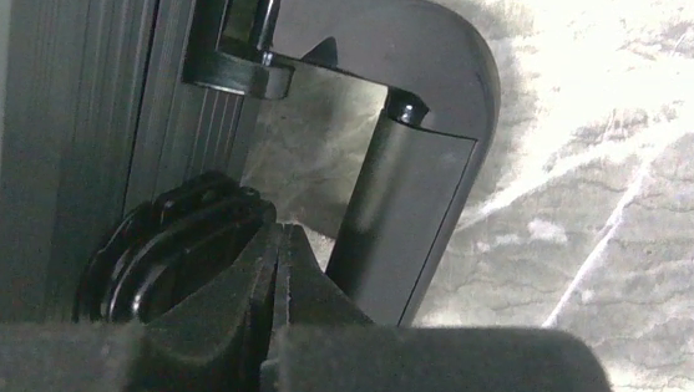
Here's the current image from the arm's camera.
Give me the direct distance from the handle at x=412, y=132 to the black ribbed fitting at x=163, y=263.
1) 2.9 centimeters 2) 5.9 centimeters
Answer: 2)
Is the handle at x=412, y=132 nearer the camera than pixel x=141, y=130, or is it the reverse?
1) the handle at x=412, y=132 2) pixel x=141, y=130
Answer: 2)
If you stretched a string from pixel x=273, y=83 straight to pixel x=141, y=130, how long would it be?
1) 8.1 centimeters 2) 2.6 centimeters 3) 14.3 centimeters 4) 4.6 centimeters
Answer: 2)
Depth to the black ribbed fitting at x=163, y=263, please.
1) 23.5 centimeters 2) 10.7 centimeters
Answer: 2)
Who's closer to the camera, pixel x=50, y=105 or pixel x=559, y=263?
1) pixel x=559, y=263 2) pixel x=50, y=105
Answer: 2)
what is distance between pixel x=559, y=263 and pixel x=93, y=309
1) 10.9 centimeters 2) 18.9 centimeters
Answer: 1)
